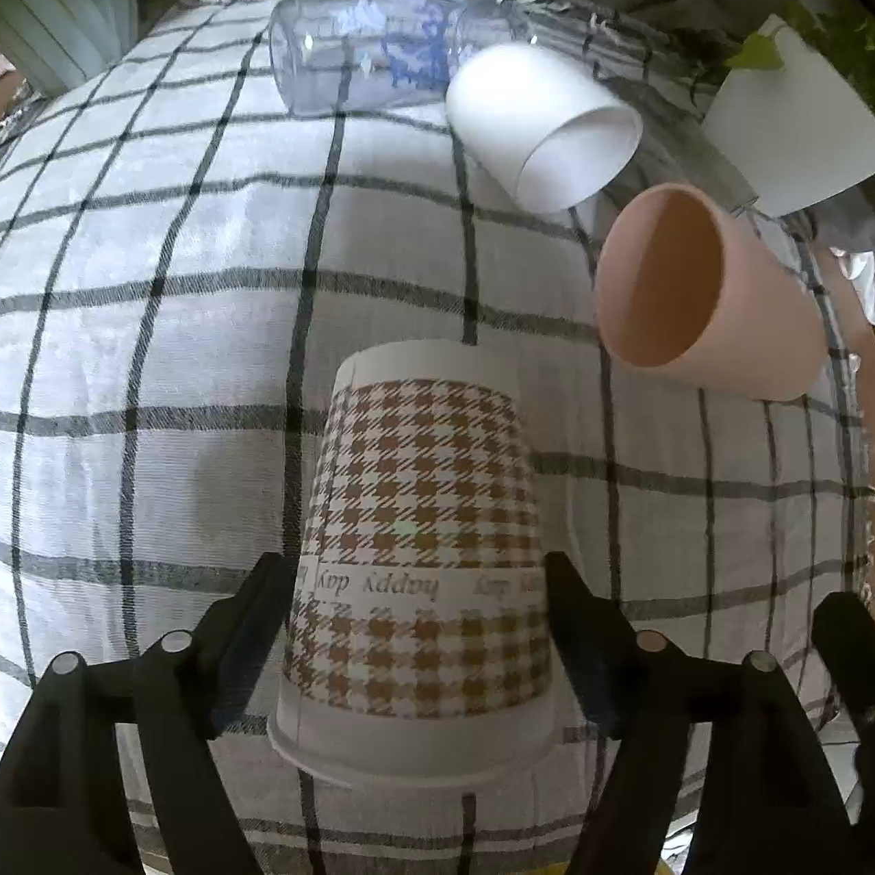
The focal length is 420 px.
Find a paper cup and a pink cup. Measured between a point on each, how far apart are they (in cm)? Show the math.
Paper cup: pixel (415, 675), depth ~ 6.6 cm
Pink cup: pixel (697, 305), depth ~ 13.6 cm
Difference across the image ~ 15.2 cm
Depth difference = 13.6 - 6.6 = 7.0 cm
Distance = sqrt(difference across the image**2 + depth difference**2) = sqrt(15.2**2 + 7.0**2) = 16.7 cm
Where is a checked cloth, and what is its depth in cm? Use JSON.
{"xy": [149, 280], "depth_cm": 13.0}
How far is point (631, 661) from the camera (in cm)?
6.7
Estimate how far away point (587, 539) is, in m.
0.142
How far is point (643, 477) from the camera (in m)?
0.150
